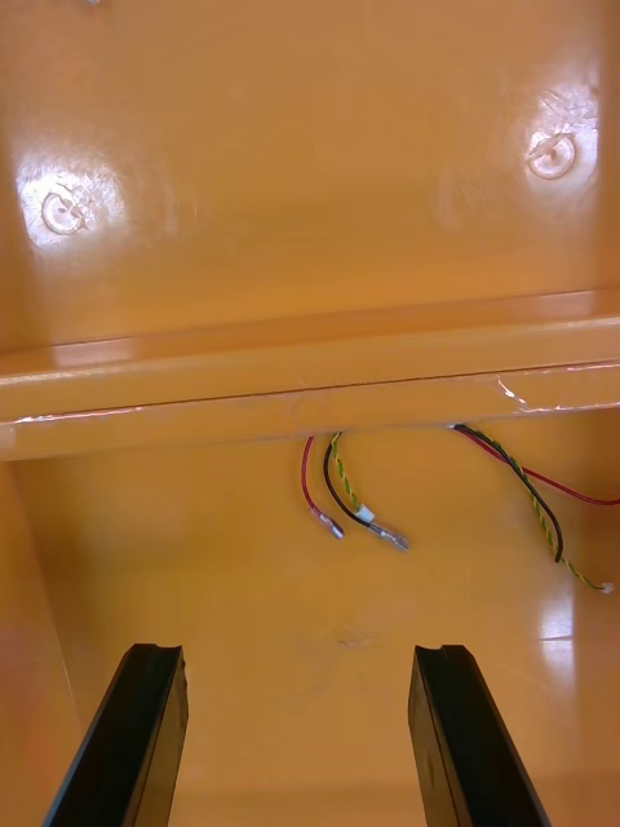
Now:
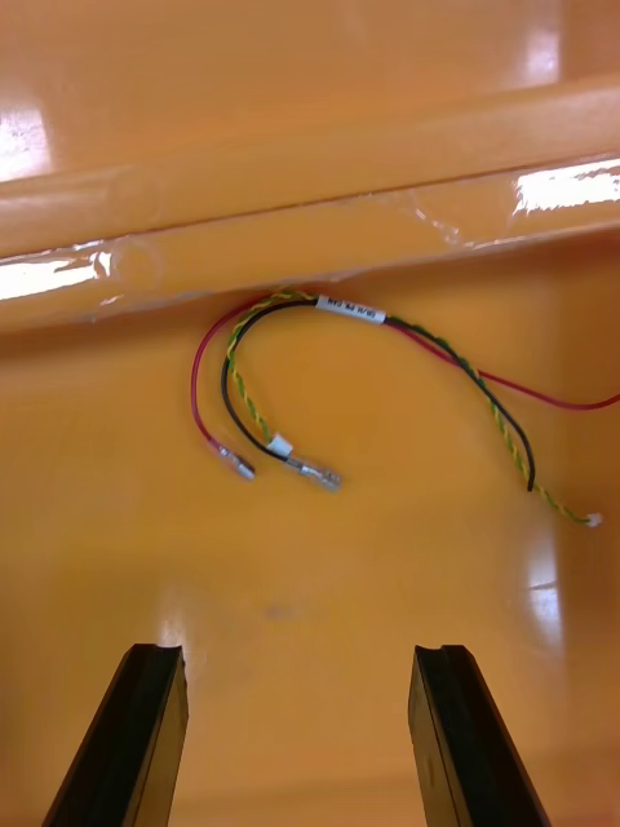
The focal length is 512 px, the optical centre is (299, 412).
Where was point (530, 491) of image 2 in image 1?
[557, 562]
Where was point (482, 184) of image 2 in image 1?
[545, 374]
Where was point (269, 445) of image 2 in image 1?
[357, 513]
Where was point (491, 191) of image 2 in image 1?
[551, 379]
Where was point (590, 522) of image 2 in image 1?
[604, 590]
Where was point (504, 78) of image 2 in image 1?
[556, 259]
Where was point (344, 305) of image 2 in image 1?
hidden
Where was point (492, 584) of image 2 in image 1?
[522, 633]
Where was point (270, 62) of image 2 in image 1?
[385, 238]
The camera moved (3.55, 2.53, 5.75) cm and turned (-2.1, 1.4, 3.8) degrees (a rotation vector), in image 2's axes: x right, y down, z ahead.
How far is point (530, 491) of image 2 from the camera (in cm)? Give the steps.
Match in image 1: (557, 562)
Lens distortion: small
Corrected for the turn = (557, 562) rotated by (2.1, -1.4, -3.8) degrees = (548, 524)
Disparity in y = 524 - 491 = 33 px
Pixels from centre = 524 - 412 = 112 px
Depth = (focal length * move down - pixels from centre * move ahead) / disparity = (512 * 2.53 - 112 * 5.75) / 33 = (1295.36 - 644) / 33 = 651.36 / 33 = 19.7 cm
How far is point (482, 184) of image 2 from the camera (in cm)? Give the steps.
Match in image 1: (545, 374)
Lens distortion: small
Corrected for the turn = (545, 374) rotated by (2.1, -1.4, -3.8) degrees = (527, 340)
Disparity in y = 340 - 184 = 156 px
Pixels from centre = 340 - 412 = -72 px
Depth = (focal length * move down - pixels from centre * move ahead) / disparity = (512 * 2.53 - (-72) * 5.75) / 156 = (1295.36 - (-414)) / 156 = 1709.36 / 156 = 11.0 cm
